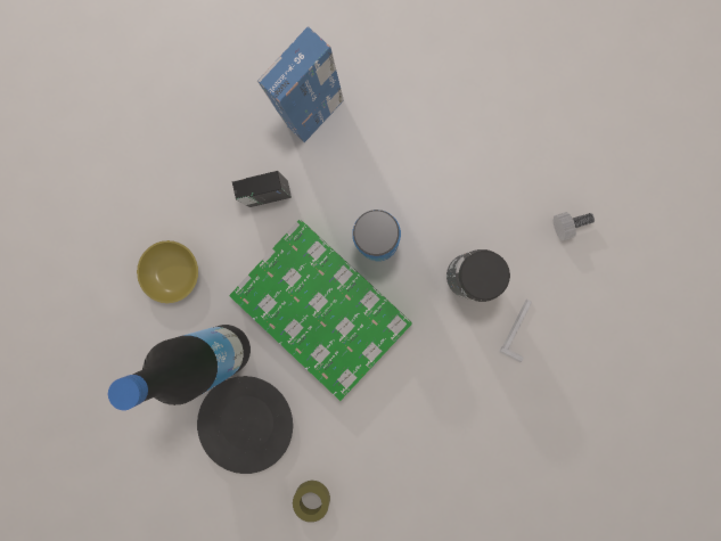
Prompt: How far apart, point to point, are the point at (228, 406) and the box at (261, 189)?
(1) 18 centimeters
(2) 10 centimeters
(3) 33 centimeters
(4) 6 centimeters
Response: (3) 33 centimeters

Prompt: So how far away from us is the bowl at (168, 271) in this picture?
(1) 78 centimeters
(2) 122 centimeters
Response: (1) 78 centimeters

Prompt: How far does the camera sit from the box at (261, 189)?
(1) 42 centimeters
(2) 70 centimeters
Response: (2) 70 centimeters

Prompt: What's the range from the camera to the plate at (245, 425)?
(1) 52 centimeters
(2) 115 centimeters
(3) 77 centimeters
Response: (3) 77 centimeters

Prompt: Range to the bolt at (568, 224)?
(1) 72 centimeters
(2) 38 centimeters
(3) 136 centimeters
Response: (1) 72 centimeters

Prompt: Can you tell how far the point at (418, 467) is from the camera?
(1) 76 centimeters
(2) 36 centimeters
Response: (1) 76 centimeters

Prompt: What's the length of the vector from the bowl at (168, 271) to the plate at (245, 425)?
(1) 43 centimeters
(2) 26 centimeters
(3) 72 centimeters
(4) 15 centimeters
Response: (2) 26 centimeters

